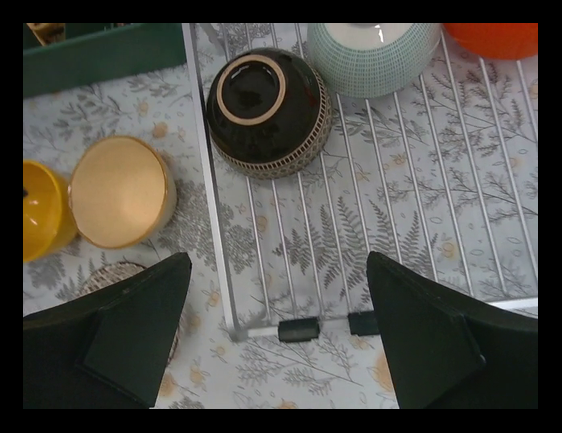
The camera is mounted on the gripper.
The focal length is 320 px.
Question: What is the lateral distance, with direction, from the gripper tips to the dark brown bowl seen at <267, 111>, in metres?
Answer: left: 0.01

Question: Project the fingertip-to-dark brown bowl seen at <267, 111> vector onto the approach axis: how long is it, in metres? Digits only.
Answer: 0.12

